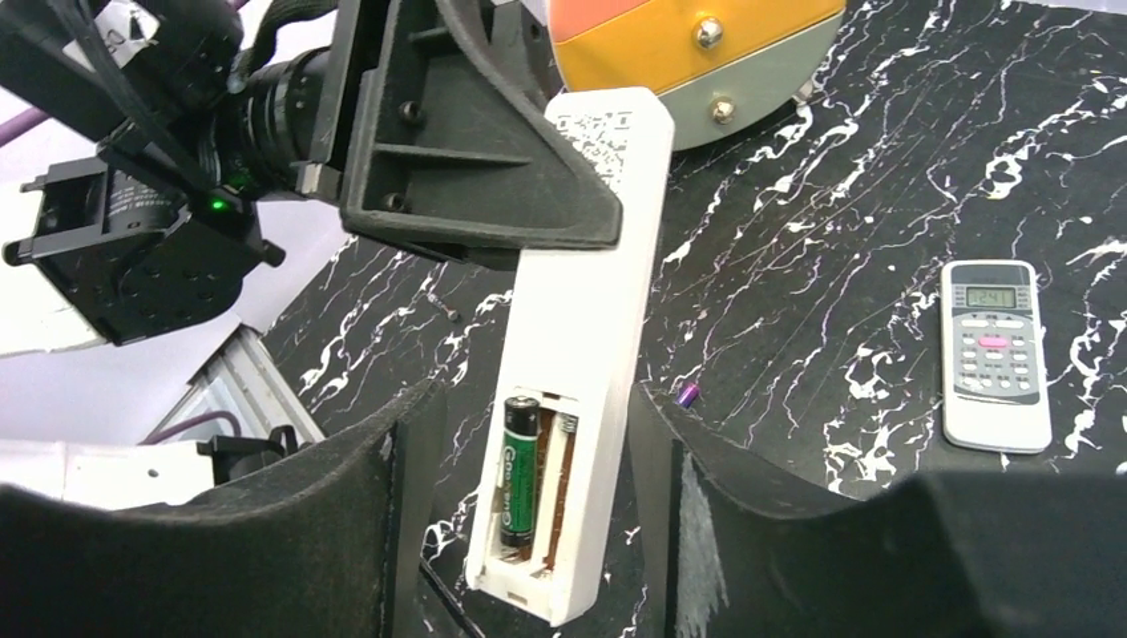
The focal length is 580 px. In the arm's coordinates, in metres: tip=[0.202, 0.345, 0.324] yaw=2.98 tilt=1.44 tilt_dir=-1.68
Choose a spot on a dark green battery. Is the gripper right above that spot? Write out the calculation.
Dark green battery: pixel (518, 465)
Where the gripper would land: (553, 409)
Offset right in the picture ≈ -0.012 m
Offset up in the picture ≈ -0.013 m
Picture right, in the arm's axes = (cos(yaw), sin(yaw)) = (cos(2.98), sin(2.98)) = (-0.987, 0.161)
Picture up, in the arm's axes = (-sin(yaw), cos(yaw)) = (-0.161, -0.987)
Move = offset right * picture right + offset up * picture up = -0.012 * (-0.987, 0.161) + (-0.013) * (-0.161, -0.987) = (0.014, 0.011) m
New position = tip + move = (0.202, 0.345) + (0.014, 0.011) = (0.216, 0.356) m
Length of the move = sqrt(0.014^2 + 0.011^2) = 0.018 m
Lined up (within 0.02 m)? 0.018 < 0.02, so yes
